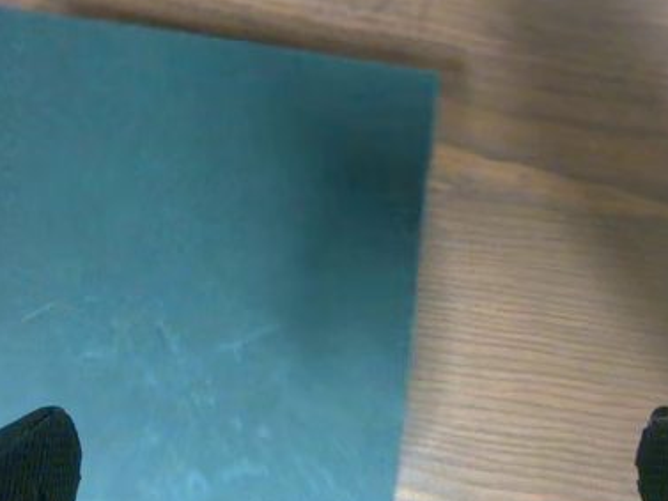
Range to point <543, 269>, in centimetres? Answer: 29.8
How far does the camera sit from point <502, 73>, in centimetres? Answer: 30.6
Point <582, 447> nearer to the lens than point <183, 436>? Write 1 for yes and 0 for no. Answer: 0
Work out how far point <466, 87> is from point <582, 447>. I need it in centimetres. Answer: 19.8
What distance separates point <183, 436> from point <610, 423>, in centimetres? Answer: 21.7
